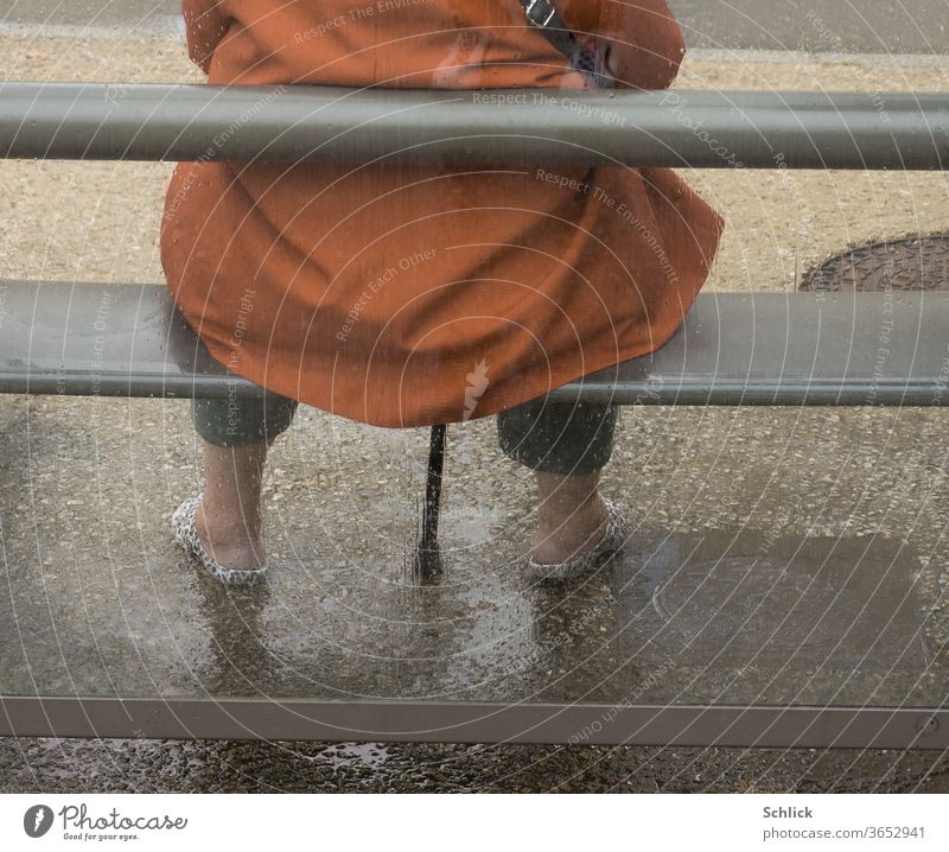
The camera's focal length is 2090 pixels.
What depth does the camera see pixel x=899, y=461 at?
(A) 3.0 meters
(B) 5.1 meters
A

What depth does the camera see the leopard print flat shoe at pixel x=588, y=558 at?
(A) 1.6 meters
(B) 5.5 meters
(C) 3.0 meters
C

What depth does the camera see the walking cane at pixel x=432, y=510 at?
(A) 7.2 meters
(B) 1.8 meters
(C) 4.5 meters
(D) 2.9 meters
D

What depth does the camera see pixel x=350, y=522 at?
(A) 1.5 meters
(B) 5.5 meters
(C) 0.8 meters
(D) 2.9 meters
D

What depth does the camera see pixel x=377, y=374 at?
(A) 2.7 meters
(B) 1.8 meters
A

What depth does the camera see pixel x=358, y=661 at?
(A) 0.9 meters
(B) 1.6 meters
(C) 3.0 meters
C

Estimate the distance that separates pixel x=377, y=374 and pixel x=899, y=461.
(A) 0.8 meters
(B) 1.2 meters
A

